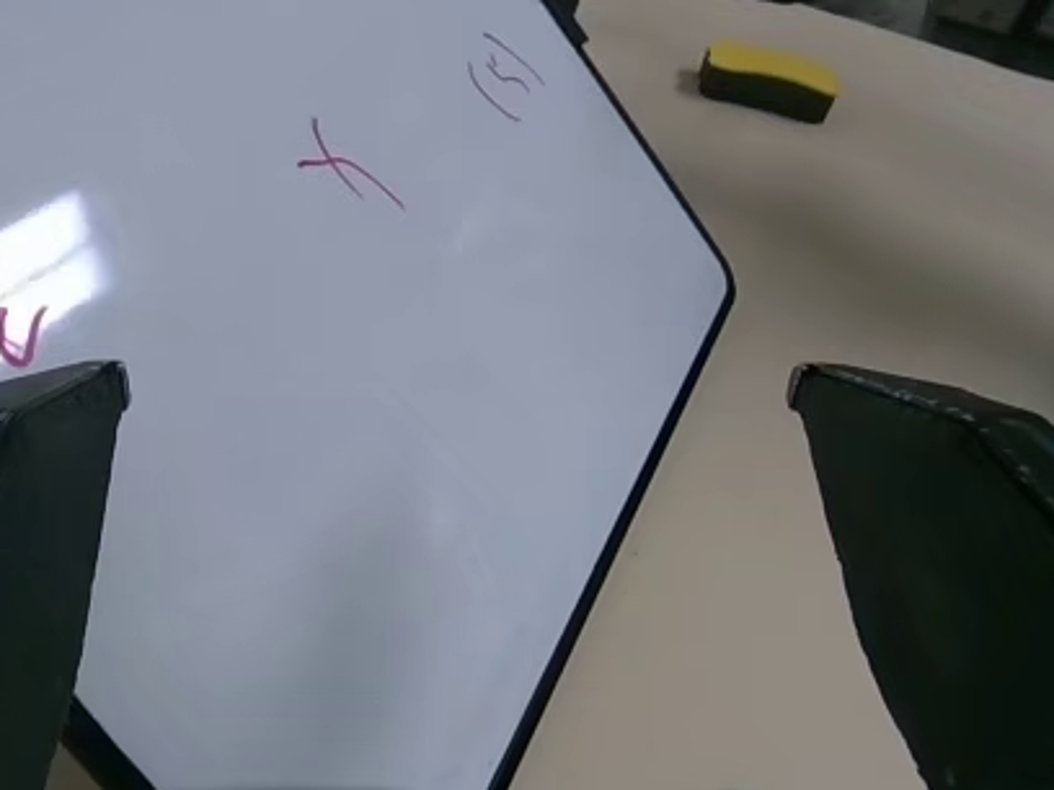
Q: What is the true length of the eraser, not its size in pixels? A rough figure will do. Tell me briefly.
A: 7 centimeters, roughly.
